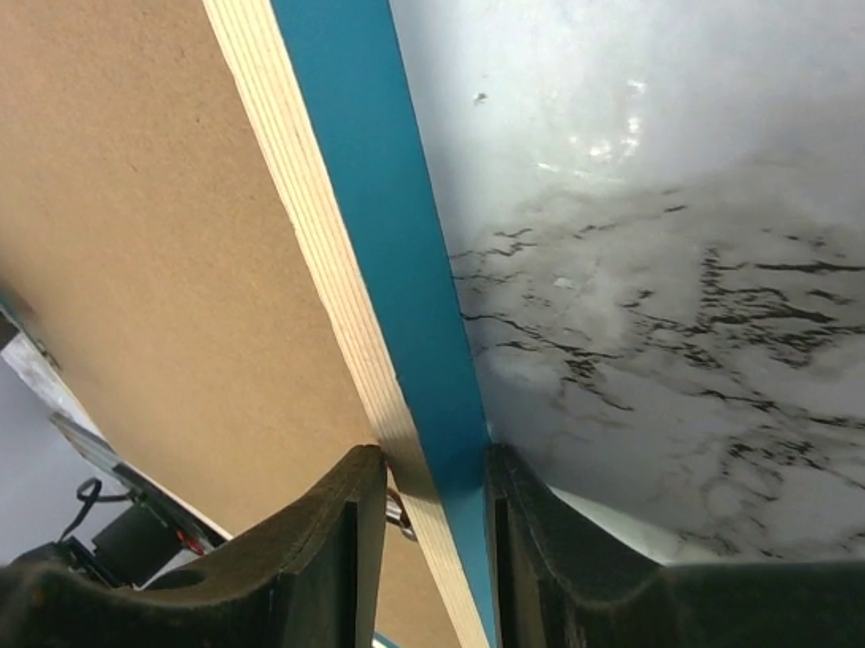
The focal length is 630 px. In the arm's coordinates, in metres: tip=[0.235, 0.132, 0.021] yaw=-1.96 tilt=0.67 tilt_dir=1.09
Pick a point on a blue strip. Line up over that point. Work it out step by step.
Blue strip: at (338, 34)
Going straight down, the gripper lands at: (435, 457)
Error right in the image ≈ -0.014 m
Error up in the image ≈ 0.090 m
Image right, in the arm's axes = (cos(yaw), sin(yaw)) = (cos(-1.96), sin(-1.96)) = (-0.379, -0.925)
Image up, in the arm's axes = (-sin(yaw), cos(yaw)) = (0.925, -0.379)
Move = error right * image right + error up * image up = -0.014 * (-0.379, -0.925) + 0.090 * (0.925, -0.379) = (0.089, -0.021) m
Target = tip + move = (0.235, 0.132) + (0.089, -0.021) = (0.324, 0.111) m
Distance to move = sqrt(0.089^2 + (-0.021)^2) = 0.091 m
Lined up already (within 0.02 m)? 0.091 >= 0.02, so no
